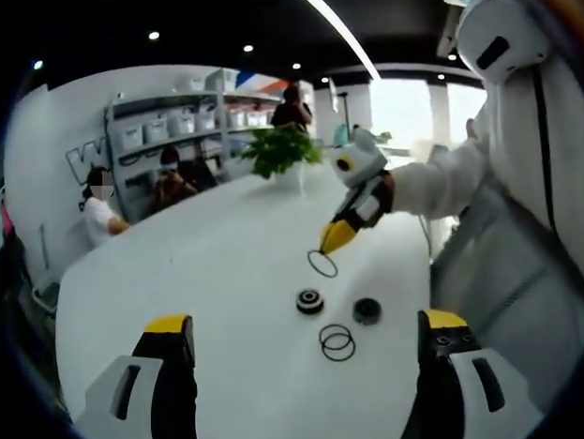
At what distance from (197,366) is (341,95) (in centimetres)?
235.6

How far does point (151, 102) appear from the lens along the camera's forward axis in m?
1.50

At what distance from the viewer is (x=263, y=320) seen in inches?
10.82

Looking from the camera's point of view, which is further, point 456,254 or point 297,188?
point 297,188

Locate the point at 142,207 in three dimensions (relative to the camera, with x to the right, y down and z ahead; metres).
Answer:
(-1.607, -0.135, 1.701)

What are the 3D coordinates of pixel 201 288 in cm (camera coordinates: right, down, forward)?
(-18.4, 13.7, 35.4)

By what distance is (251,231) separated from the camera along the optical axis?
57.0cm

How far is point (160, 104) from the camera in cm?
168.0

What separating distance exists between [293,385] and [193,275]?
0.32 m

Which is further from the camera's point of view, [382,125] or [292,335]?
[382,125]

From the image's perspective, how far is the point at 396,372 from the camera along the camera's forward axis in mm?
160

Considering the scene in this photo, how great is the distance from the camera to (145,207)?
172.8 cm

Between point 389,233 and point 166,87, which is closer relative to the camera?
point 389,233

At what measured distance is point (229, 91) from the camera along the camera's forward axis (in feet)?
7.25

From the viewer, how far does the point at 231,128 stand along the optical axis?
241.5 centimetres

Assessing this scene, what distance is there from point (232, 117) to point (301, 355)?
280.8 cm

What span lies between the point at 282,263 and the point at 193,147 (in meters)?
2.72

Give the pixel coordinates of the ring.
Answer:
(322,264)

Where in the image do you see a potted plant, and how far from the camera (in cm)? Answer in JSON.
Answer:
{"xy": [280, 149], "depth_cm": 82.1}
